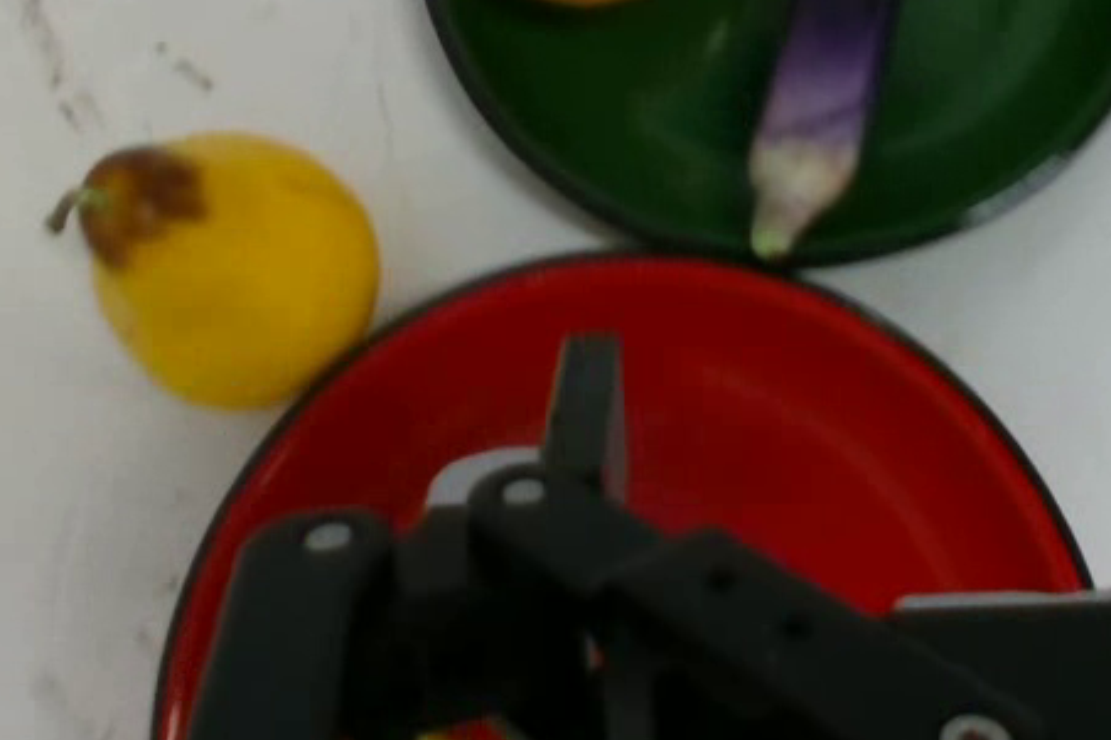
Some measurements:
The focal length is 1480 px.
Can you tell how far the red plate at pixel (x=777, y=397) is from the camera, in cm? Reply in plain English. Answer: Looking through the camera, the red plate at pixel (x=777, y=397) is about 41.1 centimetres away.
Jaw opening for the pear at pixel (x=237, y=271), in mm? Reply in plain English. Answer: A grasp on the pear at pixel (x=237, y=271) requires a jaw opening of about 70 millimetres.
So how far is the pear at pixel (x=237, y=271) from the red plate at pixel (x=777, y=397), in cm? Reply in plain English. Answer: The Euclidean distance from the pear at pixel (x=237, y=271) to the red plate at pixel (x=777, y=397) measures 14.7 centimetres.
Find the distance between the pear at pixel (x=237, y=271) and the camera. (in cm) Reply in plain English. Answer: The z-distance from the camera to the pear at pixel (x=237, y=271) is 38.0 centimetres.
